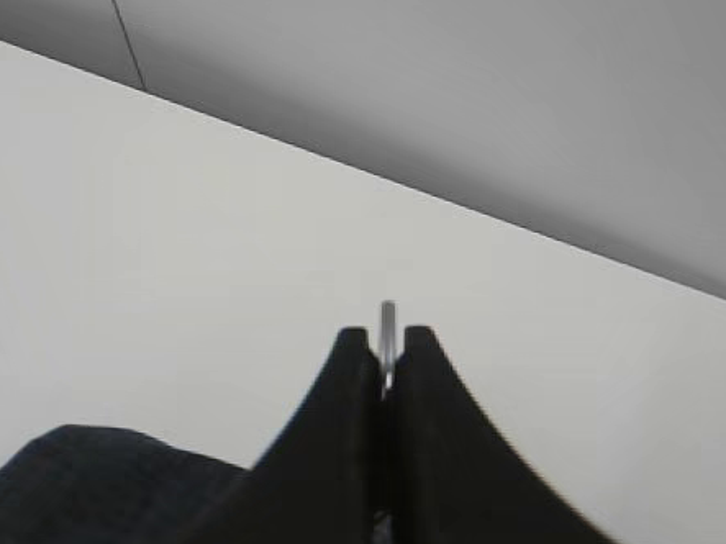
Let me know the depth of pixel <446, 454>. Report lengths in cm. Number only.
8.6
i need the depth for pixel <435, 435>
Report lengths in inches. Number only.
3.5
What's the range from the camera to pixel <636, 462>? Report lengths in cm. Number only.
33.9
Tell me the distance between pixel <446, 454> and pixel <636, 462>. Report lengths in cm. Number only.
28.0
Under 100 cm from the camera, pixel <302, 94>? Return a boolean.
True
